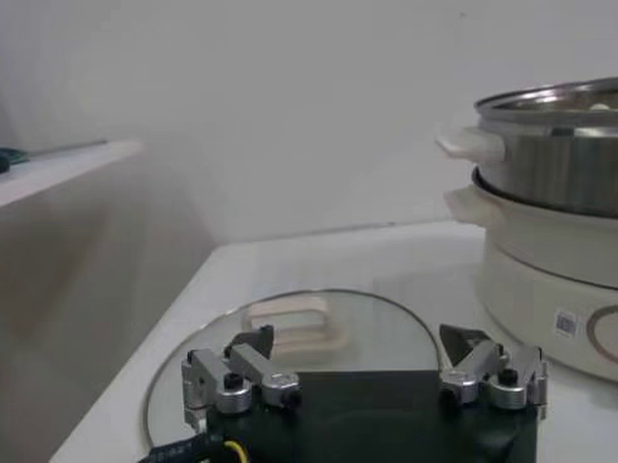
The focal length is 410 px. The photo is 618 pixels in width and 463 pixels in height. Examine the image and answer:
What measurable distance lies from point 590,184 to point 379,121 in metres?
0.437

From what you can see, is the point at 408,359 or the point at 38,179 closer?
the point at 408,359

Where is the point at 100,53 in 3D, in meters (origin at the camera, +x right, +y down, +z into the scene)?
(-0.336, -0.287, 0.688)

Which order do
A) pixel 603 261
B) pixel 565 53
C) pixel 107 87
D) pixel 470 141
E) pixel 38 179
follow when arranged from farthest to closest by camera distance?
pixel 107 87, pixel 565 53, pixel 38 179, pixel 470 141, pixel 603 261

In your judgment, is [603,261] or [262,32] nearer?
[603,261]

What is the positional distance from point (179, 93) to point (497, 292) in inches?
22.68

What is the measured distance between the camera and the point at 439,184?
0.699m

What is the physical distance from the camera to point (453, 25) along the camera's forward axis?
2.003ft

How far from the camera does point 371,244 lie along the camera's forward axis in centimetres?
66.6

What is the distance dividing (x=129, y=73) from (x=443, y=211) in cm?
57.5

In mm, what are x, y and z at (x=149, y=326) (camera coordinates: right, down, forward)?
(-324, 194, 861)

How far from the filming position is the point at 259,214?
2.471 ft

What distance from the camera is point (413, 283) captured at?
20.83 inches

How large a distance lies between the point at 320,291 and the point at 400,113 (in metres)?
0.325

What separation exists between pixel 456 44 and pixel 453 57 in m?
0.018

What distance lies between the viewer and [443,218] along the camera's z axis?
0.718m

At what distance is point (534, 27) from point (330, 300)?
508 millimetres

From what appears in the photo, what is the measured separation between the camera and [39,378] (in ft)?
3.078

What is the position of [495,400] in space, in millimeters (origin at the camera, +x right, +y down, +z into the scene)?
(69, 62, 146)

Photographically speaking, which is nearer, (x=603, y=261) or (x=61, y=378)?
(x=603, y=261)

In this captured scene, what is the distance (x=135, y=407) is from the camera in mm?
392

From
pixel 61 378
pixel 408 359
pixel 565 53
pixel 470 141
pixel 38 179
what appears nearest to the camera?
pixel 470 141

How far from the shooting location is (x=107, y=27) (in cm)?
67.3
